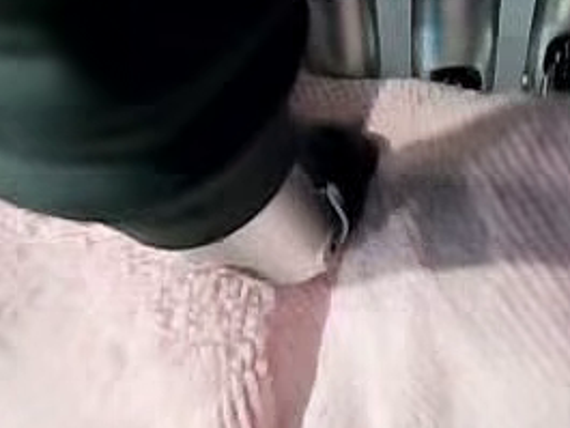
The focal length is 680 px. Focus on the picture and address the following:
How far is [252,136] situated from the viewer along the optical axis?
0.093m

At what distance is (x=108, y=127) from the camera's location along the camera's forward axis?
9.0cm

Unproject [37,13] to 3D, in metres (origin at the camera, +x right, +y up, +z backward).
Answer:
(-0.018, 0.015, -0.057)

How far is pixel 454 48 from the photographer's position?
0.404 ft

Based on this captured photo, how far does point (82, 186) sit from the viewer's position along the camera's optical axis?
100 millimetres

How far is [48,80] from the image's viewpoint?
0.078 meters

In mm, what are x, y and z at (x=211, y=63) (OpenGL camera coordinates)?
(-7, 15, -71)

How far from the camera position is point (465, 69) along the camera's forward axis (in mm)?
121

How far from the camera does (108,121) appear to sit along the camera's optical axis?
88 mm

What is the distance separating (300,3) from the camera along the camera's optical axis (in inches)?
3.18

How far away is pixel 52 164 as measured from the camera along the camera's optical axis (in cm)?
9.6
